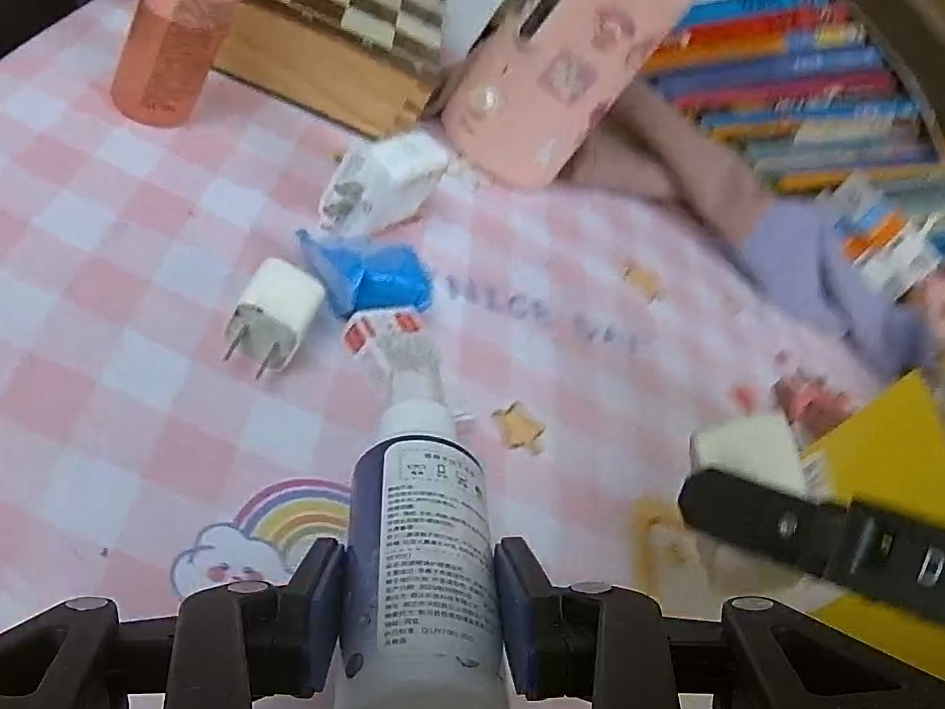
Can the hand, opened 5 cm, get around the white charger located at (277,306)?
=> Yes
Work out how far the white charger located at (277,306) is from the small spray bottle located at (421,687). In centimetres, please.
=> 17.1 cm
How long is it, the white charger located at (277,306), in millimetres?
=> 37 mm
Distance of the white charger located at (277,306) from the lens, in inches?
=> 10.0 in
